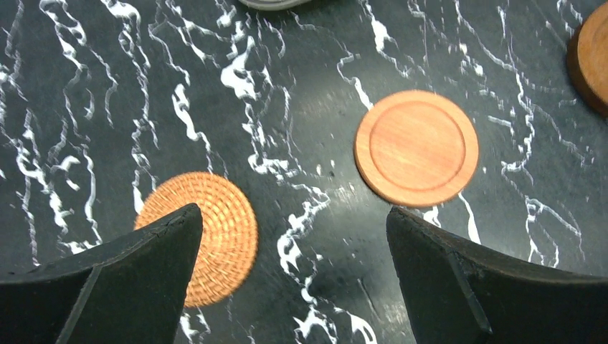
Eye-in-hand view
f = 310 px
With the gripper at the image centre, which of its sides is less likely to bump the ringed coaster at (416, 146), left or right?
Left

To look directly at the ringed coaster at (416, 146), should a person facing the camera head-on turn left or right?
Left

